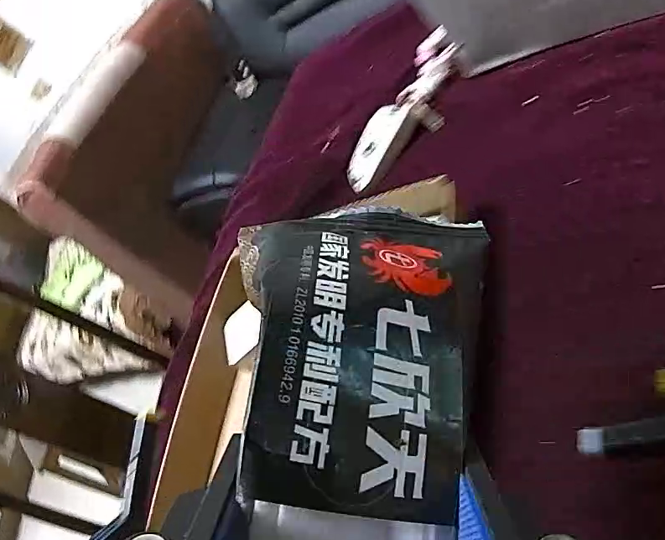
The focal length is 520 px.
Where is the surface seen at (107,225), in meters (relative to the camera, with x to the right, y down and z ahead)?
(-0.589, -0.127, 1.269)

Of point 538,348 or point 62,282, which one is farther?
point 62,282

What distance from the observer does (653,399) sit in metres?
0.193

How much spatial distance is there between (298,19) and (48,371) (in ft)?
6.522

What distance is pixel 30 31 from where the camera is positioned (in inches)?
72.64

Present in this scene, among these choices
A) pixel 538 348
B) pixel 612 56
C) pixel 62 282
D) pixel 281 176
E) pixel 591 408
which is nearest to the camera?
pixel 591 408

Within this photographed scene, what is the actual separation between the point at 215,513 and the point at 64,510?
8.383 ft

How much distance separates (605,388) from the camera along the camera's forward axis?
211 millimetres

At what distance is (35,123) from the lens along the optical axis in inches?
92.62

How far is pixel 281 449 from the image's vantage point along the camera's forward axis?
0.293 ft

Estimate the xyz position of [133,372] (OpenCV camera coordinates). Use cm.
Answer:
(-87.8, 43.7, 212.9)

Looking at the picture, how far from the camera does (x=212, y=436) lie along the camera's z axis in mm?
364

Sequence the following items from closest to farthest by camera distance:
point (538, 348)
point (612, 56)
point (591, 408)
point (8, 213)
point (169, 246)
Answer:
1. point (591, 408)
2. point (538, 348)
3. point (612, 56)
4. point (169, 246)
5. point (8, 213)

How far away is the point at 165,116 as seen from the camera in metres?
1.438

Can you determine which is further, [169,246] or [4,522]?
[4,522]

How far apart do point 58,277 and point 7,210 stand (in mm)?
1036

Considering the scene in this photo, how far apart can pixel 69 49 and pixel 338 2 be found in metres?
1.337

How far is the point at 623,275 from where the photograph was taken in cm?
23.5

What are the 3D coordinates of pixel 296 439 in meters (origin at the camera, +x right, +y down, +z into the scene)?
(-0.007, 0.031, 0.090)

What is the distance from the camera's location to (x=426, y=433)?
9.5 cm

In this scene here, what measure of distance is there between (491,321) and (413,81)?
26.1 centimetres

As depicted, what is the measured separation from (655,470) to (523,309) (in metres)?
0.114

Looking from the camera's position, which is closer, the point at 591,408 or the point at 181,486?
the point at 591,408
